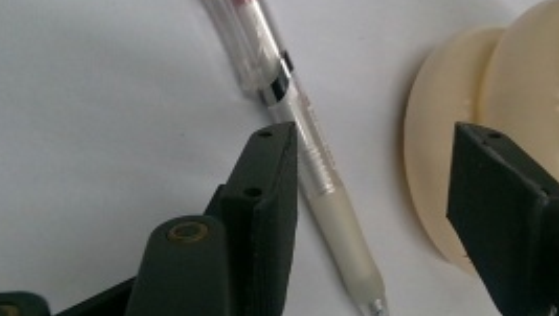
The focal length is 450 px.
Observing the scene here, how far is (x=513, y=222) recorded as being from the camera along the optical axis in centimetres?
7.5

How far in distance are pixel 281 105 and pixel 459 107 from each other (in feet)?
0.189

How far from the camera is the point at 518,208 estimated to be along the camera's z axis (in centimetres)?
7.4

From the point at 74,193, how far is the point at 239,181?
0.046 meters

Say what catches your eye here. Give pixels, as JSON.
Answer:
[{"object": "clear pen", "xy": [306, 145]}]

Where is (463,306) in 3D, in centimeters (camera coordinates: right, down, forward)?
(7.5, 6.0, 17.5)

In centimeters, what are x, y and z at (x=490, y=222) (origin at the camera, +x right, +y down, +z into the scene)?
(4.1, 1.3, 8.4)

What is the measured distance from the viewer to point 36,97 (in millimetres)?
102

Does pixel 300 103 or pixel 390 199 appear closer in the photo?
pixel 300 103

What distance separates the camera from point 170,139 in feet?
0.384

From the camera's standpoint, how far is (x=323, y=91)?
0.480 feet

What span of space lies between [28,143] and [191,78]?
0.131 feet

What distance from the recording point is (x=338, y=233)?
0.136 meters

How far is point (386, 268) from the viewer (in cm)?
15.4

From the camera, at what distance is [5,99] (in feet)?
0.325

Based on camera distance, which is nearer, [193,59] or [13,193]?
[13,193]

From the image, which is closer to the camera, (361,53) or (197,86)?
(197,86)
